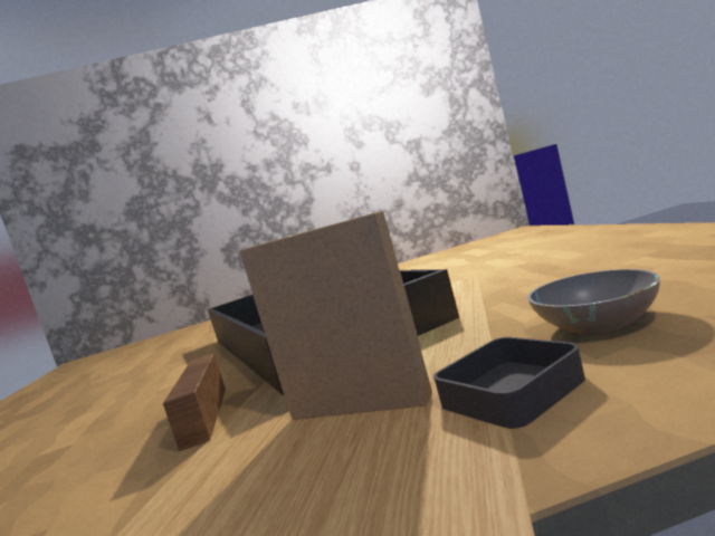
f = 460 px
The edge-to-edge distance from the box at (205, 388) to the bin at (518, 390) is 18.1 centimetres.
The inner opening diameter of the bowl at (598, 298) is 9.0 centimetres.
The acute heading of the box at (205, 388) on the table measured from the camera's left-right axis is 79°.
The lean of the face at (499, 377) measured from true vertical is 90°.
